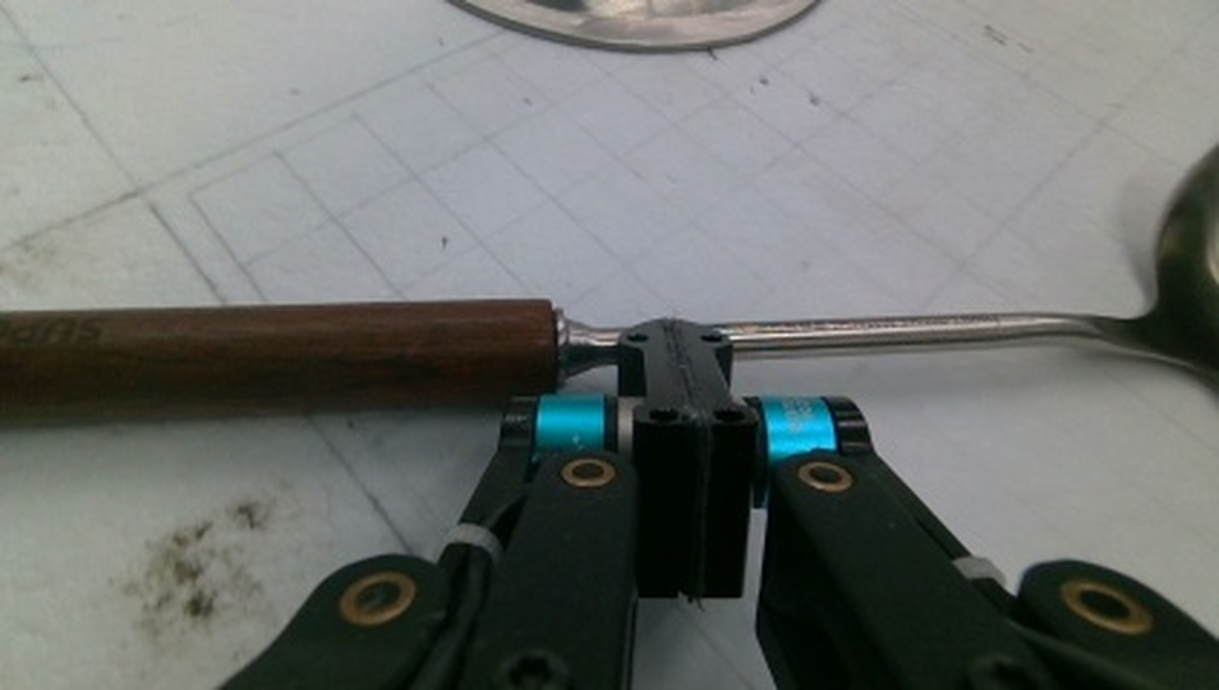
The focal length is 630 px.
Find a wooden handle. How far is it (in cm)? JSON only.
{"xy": [150, 363], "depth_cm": 9.7}
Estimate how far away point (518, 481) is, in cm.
7.3
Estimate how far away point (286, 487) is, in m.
0.10
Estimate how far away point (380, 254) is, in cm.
12.4
